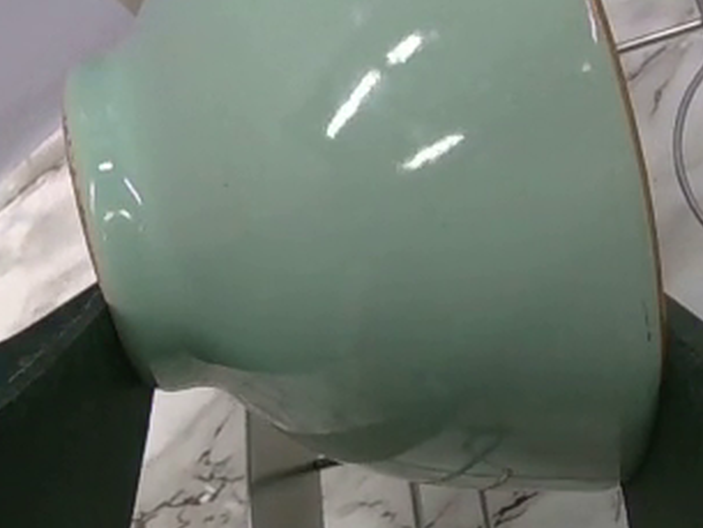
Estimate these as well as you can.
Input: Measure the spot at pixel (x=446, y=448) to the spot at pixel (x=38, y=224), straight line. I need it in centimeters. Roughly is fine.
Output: Somewhere around 26cm.
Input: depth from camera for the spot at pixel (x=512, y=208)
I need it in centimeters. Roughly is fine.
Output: I'd say 10cm.
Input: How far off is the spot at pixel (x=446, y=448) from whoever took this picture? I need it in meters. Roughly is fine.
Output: Its depth is about 0.11m.
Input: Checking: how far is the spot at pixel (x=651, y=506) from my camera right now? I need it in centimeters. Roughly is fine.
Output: It's about 12cm away.
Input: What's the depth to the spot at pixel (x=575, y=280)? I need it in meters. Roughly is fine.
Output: Its depth is about 0.10m.
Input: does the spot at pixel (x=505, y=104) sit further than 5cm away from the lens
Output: Yes.
